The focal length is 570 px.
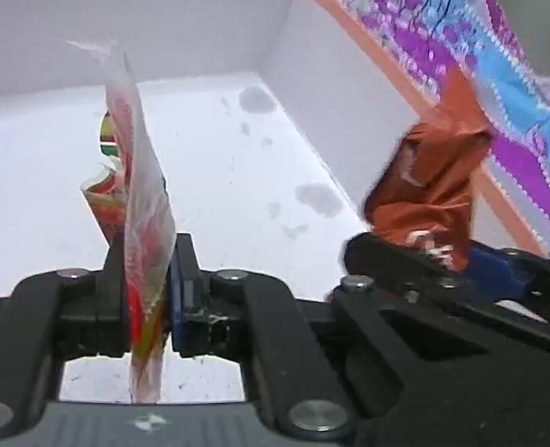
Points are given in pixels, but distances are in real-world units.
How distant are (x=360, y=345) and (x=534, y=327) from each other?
0.268ft

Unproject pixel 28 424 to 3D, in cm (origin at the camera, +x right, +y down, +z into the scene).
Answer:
(-2.7, 2.5, 6.0)

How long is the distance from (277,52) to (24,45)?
225 millimetres

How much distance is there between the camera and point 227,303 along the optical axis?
4.32 inches

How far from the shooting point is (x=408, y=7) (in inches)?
27.80

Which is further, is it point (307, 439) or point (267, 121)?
point (267, 121)

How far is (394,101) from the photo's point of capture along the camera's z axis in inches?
15.74

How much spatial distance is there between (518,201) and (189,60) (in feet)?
1.217

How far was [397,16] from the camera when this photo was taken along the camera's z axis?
687mm

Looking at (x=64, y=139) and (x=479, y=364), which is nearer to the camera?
(x=479, y=364)

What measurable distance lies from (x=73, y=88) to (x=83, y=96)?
0.035 ft

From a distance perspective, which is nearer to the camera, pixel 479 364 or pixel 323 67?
pixel 479 364

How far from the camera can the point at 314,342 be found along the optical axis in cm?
8.6

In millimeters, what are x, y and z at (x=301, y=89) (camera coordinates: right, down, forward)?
(24, -112, 471)

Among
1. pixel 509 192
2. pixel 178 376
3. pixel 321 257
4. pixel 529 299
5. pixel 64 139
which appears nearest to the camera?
pixel 529 299

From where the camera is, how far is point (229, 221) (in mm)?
400

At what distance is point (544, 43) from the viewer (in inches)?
79.08

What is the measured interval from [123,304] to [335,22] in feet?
1.212

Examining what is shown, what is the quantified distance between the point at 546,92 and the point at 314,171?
0.445 meters

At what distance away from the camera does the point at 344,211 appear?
0.451m

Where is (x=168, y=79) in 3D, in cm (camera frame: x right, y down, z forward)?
(-8.8, -11.9, 45.4)

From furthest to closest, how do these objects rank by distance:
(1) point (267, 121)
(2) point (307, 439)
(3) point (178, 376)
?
1. (1) point (267, 121)
2. (3) point (178, 376)
3. (2) point (307, 439)

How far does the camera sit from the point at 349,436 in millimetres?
65
